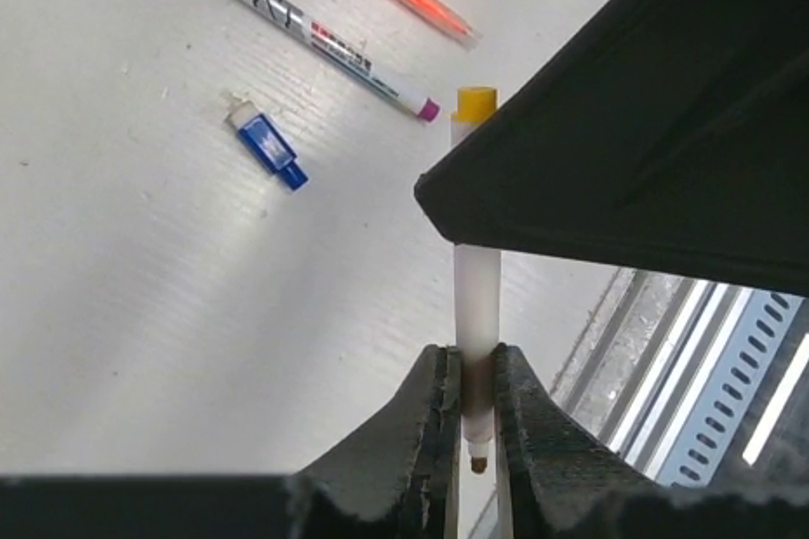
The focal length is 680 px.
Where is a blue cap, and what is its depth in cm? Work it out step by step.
Location: (256, 131)
Opposite edges: (237, 109), (303, 183)
Span in pixels = sqrt((303 - 237)^2 + (183 - 109)^2) = 99 px
True span ≈ 3.9 cm
Depth = focal length * true span / span in pixels = 680 * 3.9 / 99 = 26.8 cm
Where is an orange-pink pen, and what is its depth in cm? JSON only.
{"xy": [418, 6], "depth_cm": 30.5}
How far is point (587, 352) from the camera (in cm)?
36.3
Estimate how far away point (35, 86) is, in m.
0.26
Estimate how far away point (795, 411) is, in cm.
42.6
